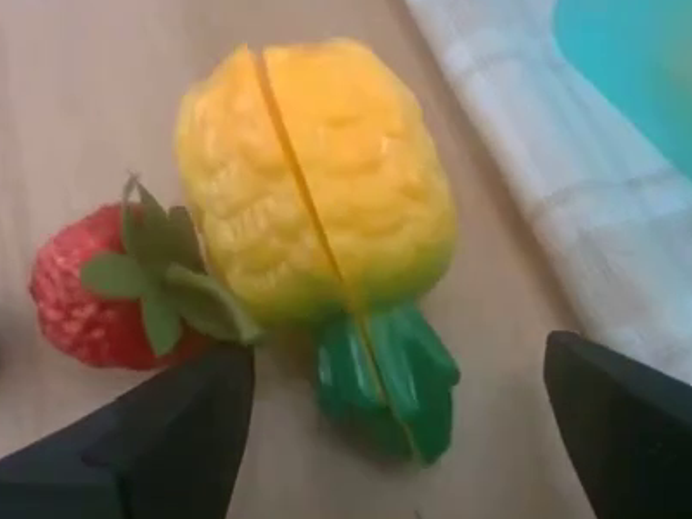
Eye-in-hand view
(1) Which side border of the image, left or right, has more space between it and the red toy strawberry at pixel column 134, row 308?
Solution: right
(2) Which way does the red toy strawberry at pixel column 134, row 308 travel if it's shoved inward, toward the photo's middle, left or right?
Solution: right
